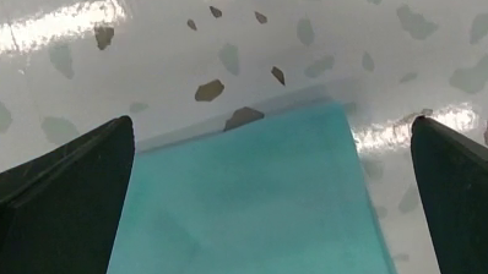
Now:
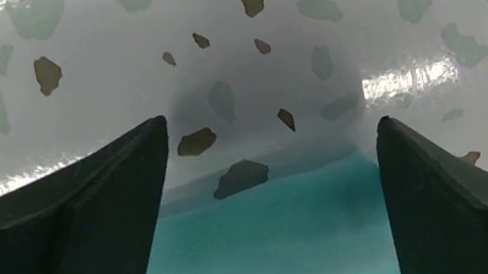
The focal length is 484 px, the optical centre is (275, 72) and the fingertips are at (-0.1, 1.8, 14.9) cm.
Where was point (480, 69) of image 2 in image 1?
[429, 41]
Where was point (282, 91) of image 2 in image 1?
[275, 53]
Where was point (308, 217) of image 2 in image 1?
[293, 153]
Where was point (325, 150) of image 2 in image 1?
[307, 101]
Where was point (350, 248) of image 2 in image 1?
[327, 181]
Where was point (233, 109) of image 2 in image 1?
[238, 65]
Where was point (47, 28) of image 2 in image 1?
[106, 0]
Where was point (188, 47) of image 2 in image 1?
[206, 16]
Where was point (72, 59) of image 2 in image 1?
[122, 23]
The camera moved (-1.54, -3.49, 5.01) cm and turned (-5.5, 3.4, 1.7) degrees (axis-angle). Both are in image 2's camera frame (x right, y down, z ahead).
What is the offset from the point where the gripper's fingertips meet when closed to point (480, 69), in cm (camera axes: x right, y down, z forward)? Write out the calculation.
Match in image 1: (429, 41)
Lens distortion: small
Corrected for the turn = (429, 41) rotated by (5.5, -3.4, -1.7) degrees = (398, -9)
Parallax in x = 398 - 480 = -82 px
Pixels from centre = 398 - 275 = 123 px
Depth = (focal length · move right - pixels from centre · move ahead) / parallax = (484 · (-1.54) - 123 · 5.01) / (-82) = (-745.36 - 616.23) / (-82) = -1361.59 / (-82) = 16.6 cm
Right of the camera = (x - centre x) · depth / focal length = (480 - 275) · 16.6 / 484 = 7.0 cm
Down from the camera = (y - centre y) · depth / focal length = (69 - 72) · 16.6 / 484 = -0.1 cm
From the fingertips = (right, down, depth) - fingertips = (7.0, -0.1, 16.6) - (-0.1, 1.8, 14.9) = (7.1, -1.9, 1.7) cm
Between the fingers? no
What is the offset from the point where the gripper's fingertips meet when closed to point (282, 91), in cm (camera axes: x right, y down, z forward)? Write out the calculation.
Match in image 1: (275, 53)
Lens distortion: small
Corrected for the turn = (275, 53) rotated by (5.5, -3.4, -1.7) degrees = (245, 7)
Parallax in y = 7 - 91 = -84 px
Pixels from centre = 7 - 72 = -65 px
Depth = (focal length · move down - pixels from centre · move ahead) / parallax = (484 · (-3.49) - (-65) · 5.01) / (-84) = (-1689.16 - (-325.65)) / (-84) = -1363.51 / (-84) = 16.2 cm
Right of the camera = (x - centre x) · depth / focal length = (282 - 275) · 16.2 / 484 = 0.2 cm
Down from the camera = (y - centre y) · depth / focal length = (91 - 72) · 16.2 / 484 = 0.6 cm
From the fingertips = (right, down, depth) - fingertips = (0.2, 0.6, 16.2) - (-0.1, 1.8, 14.9) = (0.3, -1.2, 1.3) cm
Between the fingers? no
